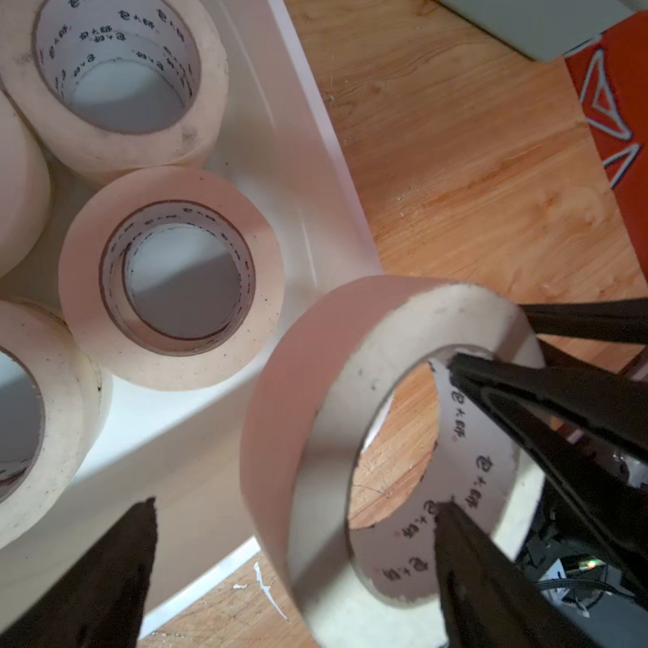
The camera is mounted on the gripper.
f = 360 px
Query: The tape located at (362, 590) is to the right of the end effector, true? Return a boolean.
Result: True
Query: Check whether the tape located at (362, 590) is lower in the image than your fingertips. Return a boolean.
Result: True
